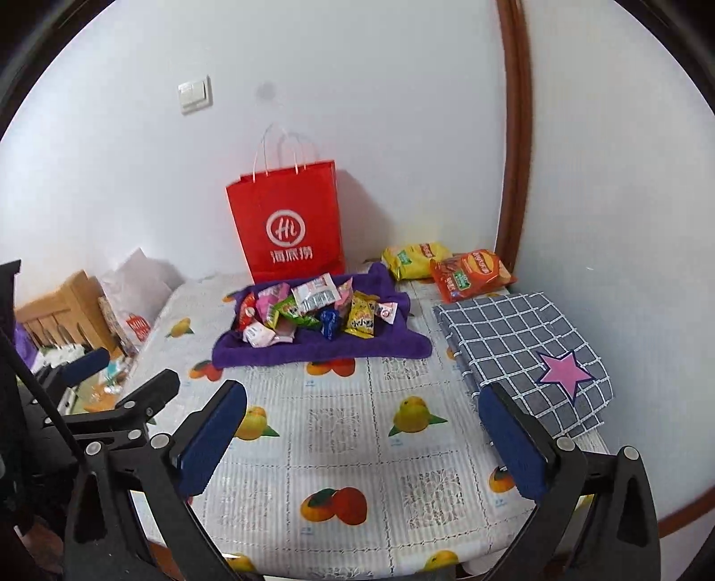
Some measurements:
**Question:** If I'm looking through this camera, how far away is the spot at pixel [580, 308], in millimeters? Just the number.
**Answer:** 478

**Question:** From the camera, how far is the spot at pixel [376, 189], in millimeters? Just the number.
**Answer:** 645

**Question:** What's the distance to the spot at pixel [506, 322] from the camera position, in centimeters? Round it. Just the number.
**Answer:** 48

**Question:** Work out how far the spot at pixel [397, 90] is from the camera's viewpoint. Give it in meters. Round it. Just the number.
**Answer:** 0.49

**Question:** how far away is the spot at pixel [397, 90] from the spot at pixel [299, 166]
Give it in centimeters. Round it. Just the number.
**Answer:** 30

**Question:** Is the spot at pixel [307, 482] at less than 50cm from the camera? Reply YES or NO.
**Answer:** YES

